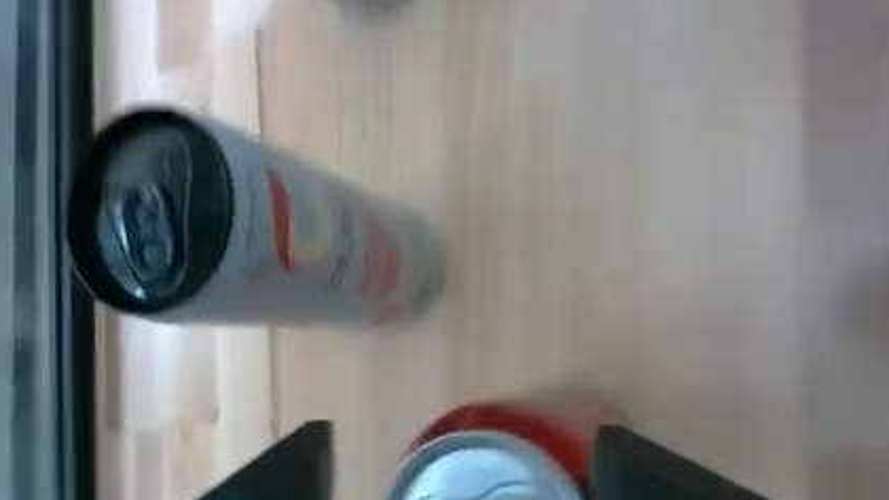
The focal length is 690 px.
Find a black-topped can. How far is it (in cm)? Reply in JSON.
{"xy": [219, 234], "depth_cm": 17.0}
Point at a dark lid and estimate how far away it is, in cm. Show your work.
Pixel: (149, 206)
Edge pixels: (149, 111), (149, 312)
Apparent span = 312 − 111 = 201 px
Actual span ≈ 5.3 cm
Depth = focal length × actual span ÷ apparent span = 690 × 5.3 ÷ 201 = 18.2 cm
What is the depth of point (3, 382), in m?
1.680
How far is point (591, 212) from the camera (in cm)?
28.6
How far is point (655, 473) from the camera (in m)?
0.084
